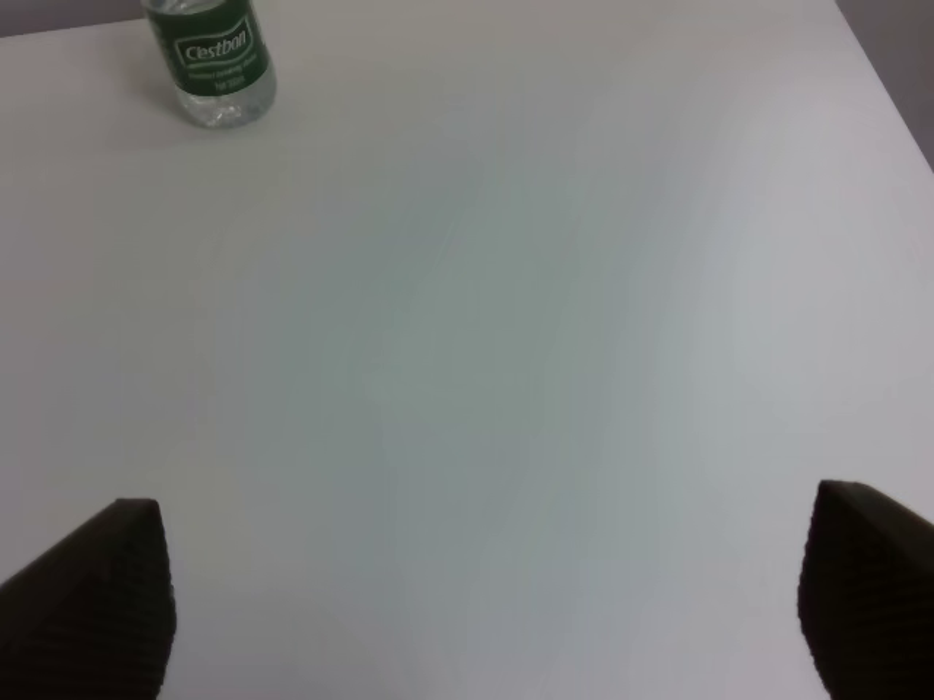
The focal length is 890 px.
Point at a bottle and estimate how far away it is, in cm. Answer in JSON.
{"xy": [213, 63], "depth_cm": 45.1}
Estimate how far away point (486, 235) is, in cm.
43.4
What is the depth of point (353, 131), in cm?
48.9
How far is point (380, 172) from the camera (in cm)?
46.7
